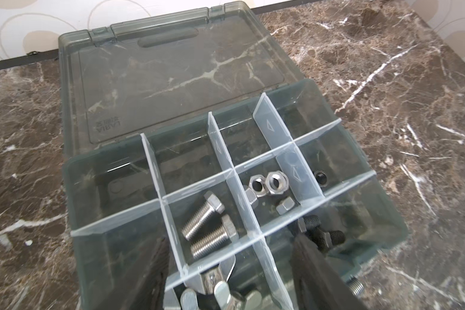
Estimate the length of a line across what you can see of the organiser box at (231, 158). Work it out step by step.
Real size ≈ 31.9 cm
Opposite edges: (64, 164), (365, 155)
Size in pixels = √((365 - 64)² + (164 - 155)²) = 301 px
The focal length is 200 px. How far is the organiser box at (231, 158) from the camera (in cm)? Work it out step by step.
Depth = focal length × real size / size in pixels = 200 × 31.9 / 301 = 21.2 cm
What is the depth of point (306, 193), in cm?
22.6
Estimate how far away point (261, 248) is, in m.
0.193
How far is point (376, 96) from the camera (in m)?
0.339
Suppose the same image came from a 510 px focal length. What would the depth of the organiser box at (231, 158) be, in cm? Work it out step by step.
Depth = focal length × real size / size in pixels = 510 × 31.9 / 301 = 54.0 cm
